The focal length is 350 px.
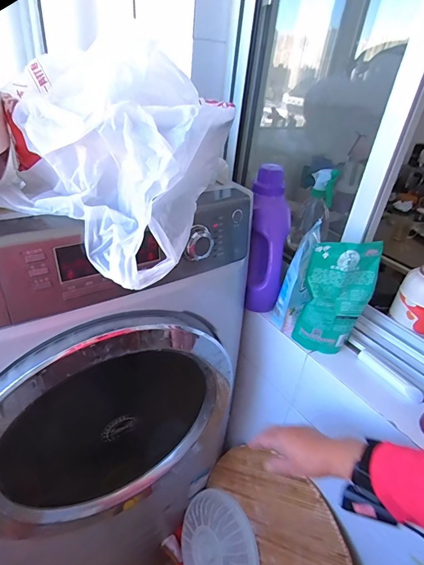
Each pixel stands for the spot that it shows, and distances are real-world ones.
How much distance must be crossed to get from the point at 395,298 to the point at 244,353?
331mm

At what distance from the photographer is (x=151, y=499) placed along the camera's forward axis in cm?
96.7

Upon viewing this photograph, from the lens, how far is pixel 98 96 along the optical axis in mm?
384

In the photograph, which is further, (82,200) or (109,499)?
(109,499)

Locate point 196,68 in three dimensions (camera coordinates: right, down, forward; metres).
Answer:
(-0.034, -0.465, 0.778)

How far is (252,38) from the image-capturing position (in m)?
0.707

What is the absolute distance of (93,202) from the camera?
0.435m

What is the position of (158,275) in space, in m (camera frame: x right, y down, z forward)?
(-0.069, -0.009, 0.452)

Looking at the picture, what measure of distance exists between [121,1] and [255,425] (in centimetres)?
98.5

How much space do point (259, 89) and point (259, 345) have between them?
556 mm

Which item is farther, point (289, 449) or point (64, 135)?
point (289, 449)

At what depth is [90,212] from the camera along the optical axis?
421mm

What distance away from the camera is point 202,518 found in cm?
87.3

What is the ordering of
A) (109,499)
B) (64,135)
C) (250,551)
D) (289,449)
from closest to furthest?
(64,135) → (289,449) → (109,499) → (250,551)

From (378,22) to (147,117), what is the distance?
2037 mm

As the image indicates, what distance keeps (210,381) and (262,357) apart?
14.4cm

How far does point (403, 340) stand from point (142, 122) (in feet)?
1.837

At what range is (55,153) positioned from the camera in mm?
407

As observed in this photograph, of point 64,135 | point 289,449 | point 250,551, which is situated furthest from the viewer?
point 250,551

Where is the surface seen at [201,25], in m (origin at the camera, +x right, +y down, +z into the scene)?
(-0.021, -0.528, 0.739)

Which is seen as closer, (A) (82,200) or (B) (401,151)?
(A) (82,200)

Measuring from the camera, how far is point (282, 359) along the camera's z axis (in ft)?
2.305

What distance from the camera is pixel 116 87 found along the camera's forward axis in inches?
16.28
